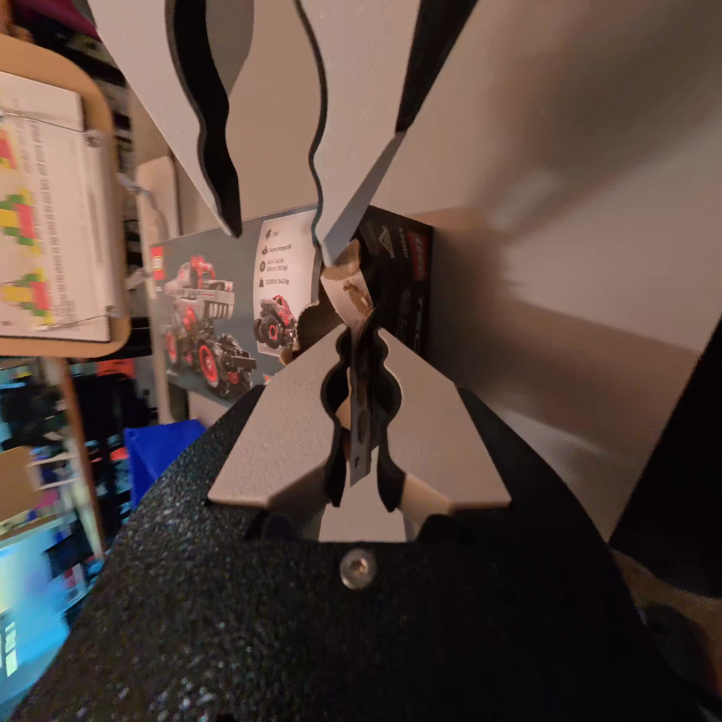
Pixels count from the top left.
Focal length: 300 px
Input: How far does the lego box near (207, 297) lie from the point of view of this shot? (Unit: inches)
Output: 9
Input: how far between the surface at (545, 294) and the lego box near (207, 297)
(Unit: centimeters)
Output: 22
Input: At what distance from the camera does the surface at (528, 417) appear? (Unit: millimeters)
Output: 187
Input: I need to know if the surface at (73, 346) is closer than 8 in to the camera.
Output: No
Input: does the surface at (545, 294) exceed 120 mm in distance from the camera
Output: Yes
